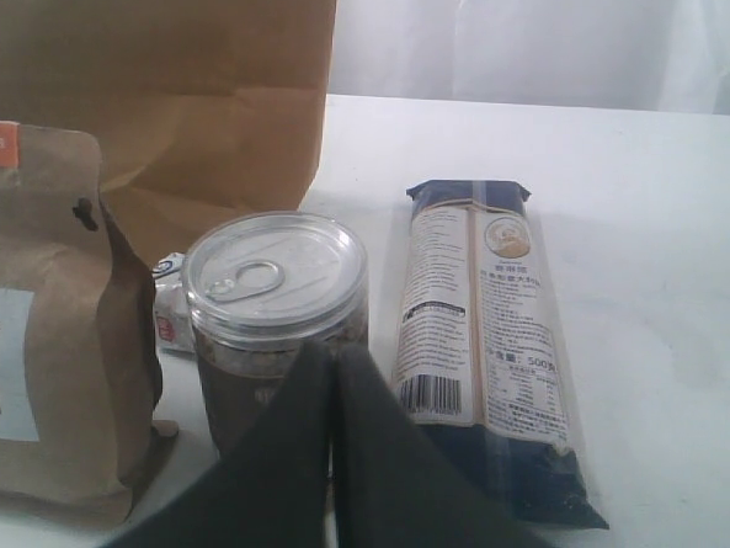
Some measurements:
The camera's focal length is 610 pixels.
If this photo were cropped to just its right half, would most of the long packet at (477,374) survive the crop? Answer in JSON.

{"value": "yes"}

From the camera's view, to which side is the long packet at (477,374) displaced from the gripper, left or right? Answer in JSON.

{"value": "right"}

Suppose the bag at (53,372) gets nudged to the left in the picture; would it end up more centred? Answer in JSON.

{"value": "no"}

